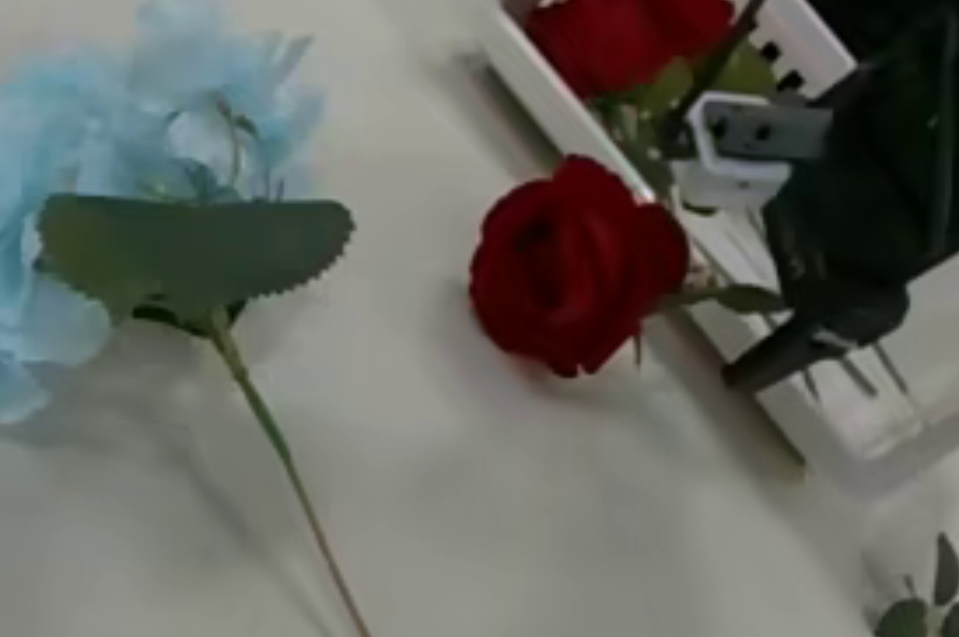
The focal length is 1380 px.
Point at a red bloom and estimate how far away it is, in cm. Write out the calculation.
Location: (572, 267)
Opposite edges: (495, 345), (633, 195)
Size in the image = sqrt((633 - 495)^2 + (345 - 195)^2) = 204 px
Physical size: about 9.1 cm
Distance = focal length * physical size / size in the image = 1380 * 9.1 / 204 = 61.6 cm
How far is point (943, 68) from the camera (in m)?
0.52
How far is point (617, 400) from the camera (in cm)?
66.7
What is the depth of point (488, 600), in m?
0.51
